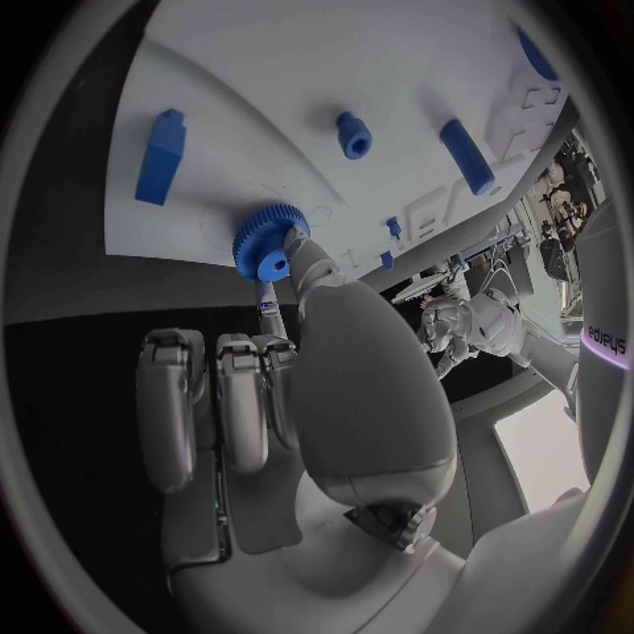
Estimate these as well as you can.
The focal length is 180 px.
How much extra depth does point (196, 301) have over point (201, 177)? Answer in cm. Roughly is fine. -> around 13 centimeters
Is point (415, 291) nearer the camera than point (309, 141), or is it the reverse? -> point (309, 141)
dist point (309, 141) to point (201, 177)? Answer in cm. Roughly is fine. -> around 6 centimeters
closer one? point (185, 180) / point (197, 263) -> point (185, 180)
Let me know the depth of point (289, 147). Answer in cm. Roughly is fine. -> around 8 centimeters
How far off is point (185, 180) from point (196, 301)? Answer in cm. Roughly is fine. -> around 16 centimeters
